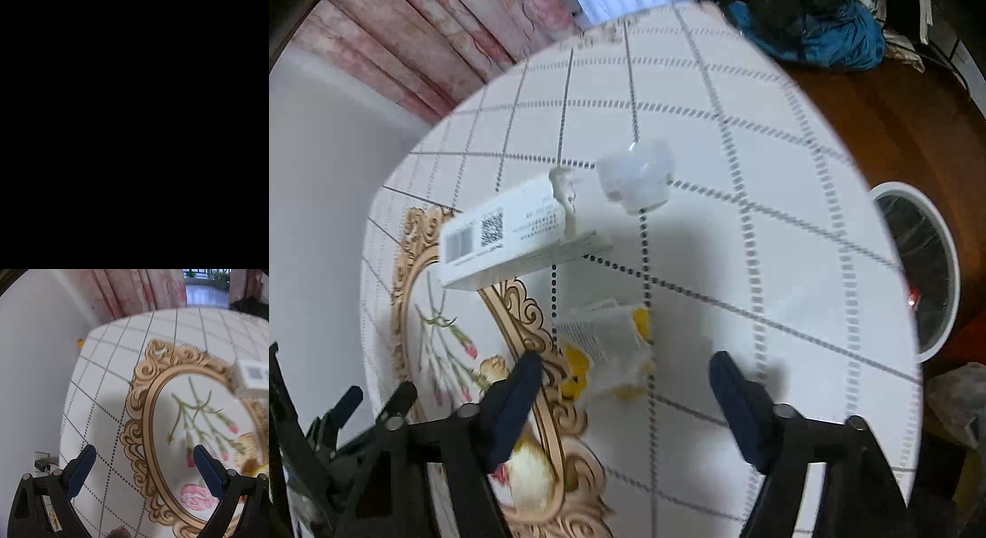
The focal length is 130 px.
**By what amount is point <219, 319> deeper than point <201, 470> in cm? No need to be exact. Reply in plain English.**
The depth offset of point <219, 319> relative to point <201, 470> is 9 centimetres.

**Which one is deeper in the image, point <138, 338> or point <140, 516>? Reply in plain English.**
Measured from the camera, the farther of point <140, 516> and point <138, 338> is point <138, 338>.

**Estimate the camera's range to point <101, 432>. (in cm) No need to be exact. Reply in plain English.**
In camera coordinates, point <101, 432> has a depth of 16 centimetres.

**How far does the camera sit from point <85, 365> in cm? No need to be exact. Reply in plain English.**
In this image, the depth of point <85, 365> is roughly 22 centimetres.

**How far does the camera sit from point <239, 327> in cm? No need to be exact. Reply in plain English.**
In this image, the depth of point <239, 327> is roughly 15 centimetres.

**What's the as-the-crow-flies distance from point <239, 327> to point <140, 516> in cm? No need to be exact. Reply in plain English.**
The distance separating point <239, 327> and point <140, 516> is roughly 35 centimetres.

